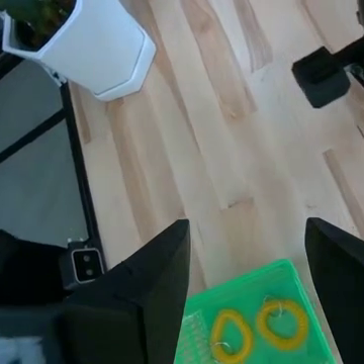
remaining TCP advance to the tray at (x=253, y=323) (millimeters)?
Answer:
180 millimetres
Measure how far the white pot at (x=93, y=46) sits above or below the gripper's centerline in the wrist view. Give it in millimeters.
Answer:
69 millimetres up
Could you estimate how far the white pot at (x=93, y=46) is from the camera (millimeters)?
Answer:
388 millimetres
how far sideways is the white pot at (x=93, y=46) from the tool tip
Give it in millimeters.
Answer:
164 millimetres left
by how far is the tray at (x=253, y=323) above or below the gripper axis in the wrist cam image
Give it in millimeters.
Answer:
210 millimetres down
